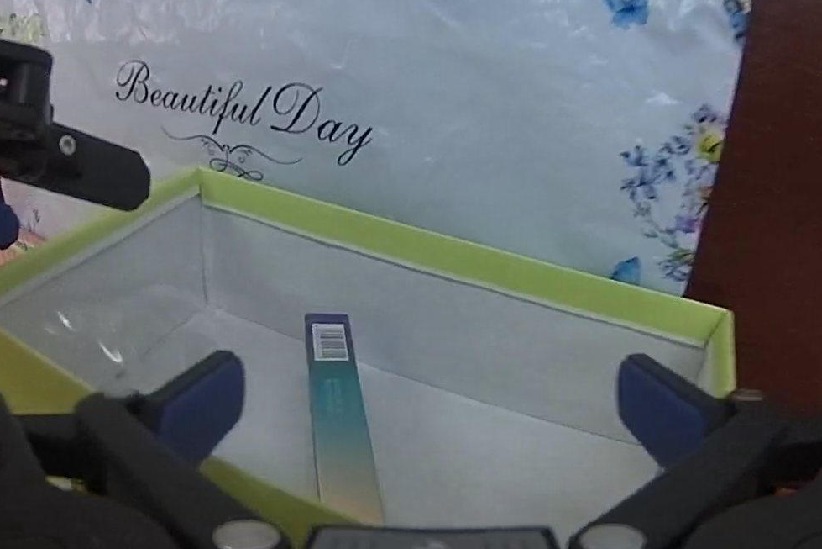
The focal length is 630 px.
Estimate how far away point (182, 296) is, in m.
0.328
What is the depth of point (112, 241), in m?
0.268
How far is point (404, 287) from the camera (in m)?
0.294
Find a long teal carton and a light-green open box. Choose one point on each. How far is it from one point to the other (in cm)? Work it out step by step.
Long teal carton: pixel (343, 419), depth ≈ 24.3 cm
Light-green open box: pixel (452, 250), depth ≈ 27.9 cm
Difference across the image ≈ 8.1 cm
Depth difference = 27.9 − 24.3 = 3.6 cm
Total distance = √(difference across the image² + depth difference²) = √(8.1² + 3.6²) = 8.9 cm
